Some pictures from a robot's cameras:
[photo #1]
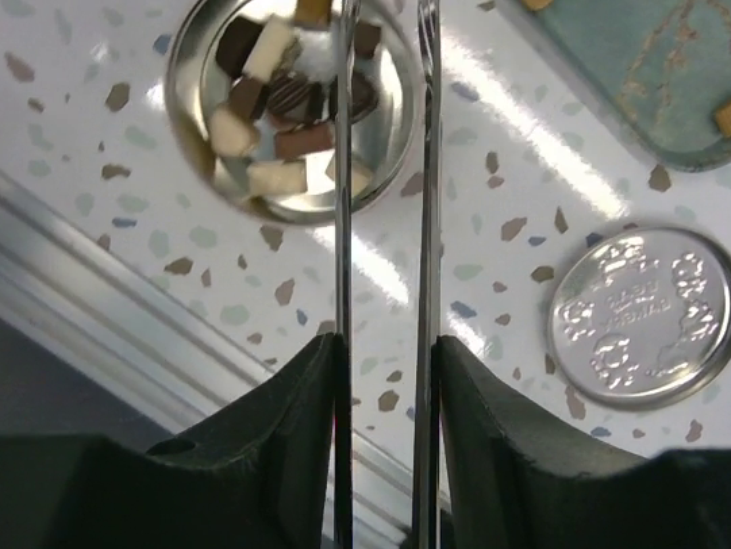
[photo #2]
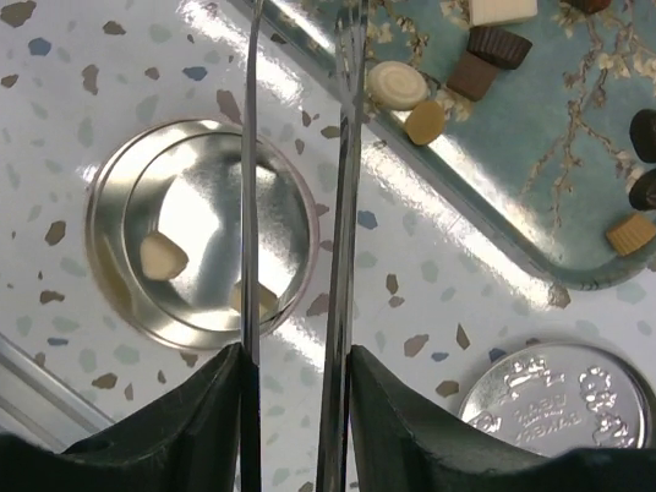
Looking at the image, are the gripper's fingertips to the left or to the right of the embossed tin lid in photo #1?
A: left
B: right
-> A
